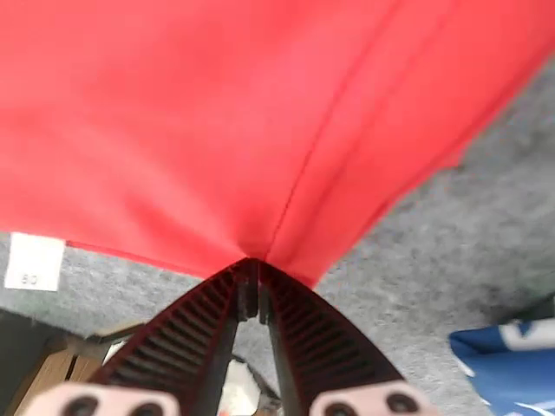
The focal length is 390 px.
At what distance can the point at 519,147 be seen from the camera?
0.357ft

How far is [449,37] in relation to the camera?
89 millimetres

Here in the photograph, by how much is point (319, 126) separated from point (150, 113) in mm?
51

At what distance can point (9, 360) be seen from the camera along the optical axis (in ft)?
0.828

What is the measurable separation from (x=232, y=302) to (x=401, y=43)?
8.2 centimetres

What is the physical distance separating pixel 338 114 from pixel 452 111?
2.9 cm

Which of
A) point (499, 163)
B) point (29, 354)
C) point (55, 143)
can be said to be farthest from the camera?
point (29, 354)

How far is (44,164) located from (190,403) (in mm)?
109

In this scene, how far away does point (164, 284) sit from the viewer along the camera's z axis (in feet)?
0.657

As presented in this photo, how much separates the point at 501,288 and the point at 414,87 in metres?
0.101

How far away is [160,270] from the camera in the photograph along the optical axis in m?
0.190

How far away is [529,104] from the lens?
99 millimetres

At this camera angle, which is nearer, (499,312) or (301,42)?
(301,42)

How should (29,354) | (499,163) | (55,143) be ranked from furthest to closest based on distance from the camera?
1. (29,354)
2. (55,143)
3. (499,163)

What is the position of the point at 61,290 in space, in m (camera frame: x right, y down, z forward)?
(-0.129, 0.047, 0.226)

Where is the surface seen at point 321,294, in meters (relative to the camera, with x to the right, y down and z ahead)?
(0.016, 0.040, 0.181)

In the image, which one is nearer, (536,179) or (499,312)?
(536,179)

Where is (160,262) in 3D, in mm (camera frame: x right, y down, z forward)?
(-53, 23, 167)

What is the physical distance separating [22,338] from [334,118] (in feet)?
0.885

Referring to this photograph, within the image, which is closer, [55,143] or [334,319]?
[334,319]

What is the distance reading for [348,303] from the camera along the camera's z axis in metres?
0.184

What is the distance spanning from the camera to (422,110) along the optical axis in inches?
3.95

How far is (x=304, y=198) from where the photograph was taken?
0.417 feet
